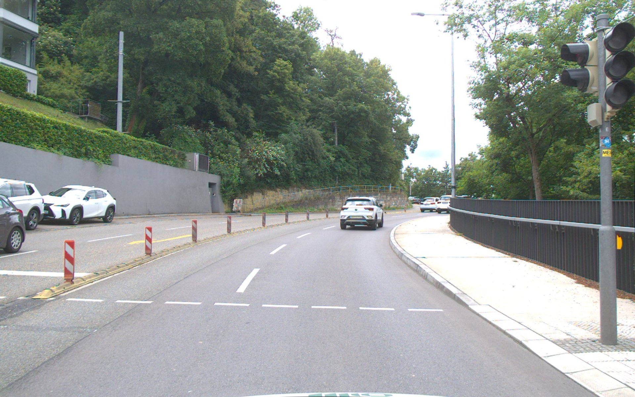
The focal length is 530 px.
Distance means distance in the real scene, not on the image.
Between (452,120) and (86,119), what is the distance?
26848 mm

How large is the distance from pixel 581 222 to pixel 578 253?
73 cm

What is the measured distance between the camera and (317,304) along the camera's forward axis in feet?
25.8

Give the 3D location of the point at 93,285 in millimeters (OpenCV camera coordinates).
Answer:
(-3859, 1447, 8970)

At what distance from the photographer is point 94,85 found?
43.5m

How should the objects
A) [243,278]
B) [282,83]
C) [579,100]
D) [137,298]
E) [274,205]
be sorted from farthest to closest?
1. [282,83]
2. [274,205]
3. [579,100]
4. [243,278]
5. [137,298]

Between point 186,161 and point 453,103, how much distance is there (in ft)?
66.8

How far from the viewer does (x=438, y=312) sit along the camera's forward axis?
7.41 m

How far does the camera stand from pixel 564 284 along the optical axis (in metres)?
9.21

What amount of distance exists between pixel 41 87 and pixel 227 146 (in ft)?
50.2

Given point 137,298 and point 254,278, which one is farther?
point 254,278

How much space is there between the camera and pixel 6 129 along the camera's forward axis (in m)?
22.5

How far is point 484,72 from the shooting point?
21.1 m

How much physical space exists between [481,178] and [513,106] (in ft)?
23.1

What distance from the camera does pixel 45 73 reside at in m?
43.6

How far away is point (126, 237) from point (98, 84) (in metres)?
29.3

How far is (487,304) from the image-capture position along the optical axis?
7916mm

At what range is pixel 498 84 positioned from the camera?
21013 millimetres

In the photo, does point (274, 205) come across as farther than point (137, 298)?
Yes

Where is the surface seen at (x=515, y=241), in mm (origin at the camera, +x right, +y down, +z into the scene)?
(4831, 1103, 13385)

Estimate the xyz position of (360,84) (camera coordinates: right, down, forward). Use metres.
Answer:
(4.19, -11.78, 59.58)

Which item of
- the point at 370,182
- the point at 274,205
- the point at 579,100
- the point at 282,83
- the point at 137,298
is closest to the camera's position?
the point at 137,298
